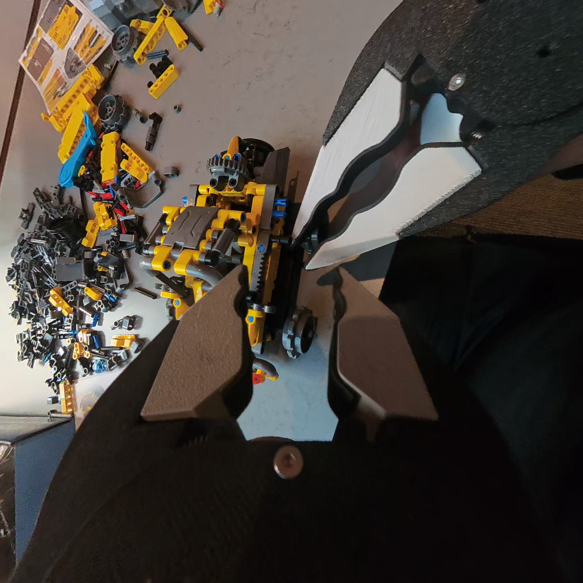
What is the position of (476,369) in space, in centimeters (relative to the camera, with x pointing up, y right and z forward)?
(-7.0, 16.7, 22.1)

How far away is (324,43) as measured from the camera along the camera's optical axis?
213 mm

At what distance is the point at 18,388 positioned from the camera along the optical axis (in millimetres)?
343

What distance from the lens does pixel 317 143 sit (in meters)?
0.21

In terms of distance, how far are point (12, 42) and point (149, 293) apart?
49.7cm

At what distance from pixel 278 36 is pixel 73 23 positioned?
32.9cm

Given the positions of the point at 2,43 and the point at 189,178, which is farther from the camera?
the point at 2,43

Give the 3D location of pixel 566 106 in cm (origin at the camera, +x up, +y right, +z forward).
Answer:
(6.2, 9.3, 8.3)

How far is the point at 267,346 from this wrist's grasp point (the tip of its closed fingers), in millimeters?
93

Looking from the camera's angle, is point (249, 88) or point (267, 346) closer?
point (267, 346)

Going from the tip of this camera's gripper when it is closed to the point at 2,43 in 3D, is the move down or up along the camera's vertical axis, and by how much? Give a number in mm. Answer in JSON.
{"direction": "up", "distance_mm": 385}

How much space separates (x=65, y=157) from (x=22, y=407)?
34.3 cm

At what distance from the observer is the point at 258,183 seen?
17.7 cm

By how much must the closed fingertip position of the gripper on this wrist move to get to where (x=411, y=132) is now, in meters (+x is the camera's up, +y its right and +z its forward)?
(0.076, 0.069, -0.012)

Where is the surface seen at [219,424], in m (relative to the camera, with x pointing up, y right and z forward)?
(-0.033, -0.018, 0.060)

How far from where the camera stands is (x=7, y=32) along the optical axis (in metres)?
0.39

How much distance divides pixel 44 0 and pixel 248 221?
1.800ft

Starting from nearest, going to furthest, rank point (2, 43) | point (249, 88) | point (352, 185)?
point (352, 185) → point (249, 88) → point (2, 43)

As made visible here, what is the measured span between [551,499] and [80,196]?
50.3cm

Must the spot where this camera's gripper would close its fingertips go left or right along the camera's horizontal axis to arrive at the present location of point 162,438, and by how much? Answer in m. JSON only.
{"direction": "left", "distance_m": 0.030}

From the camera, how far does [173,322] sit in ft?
0.30

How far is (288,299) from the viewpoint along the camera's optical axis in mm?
191

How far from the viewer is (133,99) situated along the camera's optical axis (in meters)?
0.29

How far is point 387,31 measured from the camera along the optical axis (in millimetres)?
110

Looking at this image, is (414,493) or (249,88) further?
(249,88)

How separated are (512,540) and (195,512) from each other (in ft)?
0.18

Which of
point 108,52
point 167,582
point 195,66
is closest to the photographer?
point 167,582
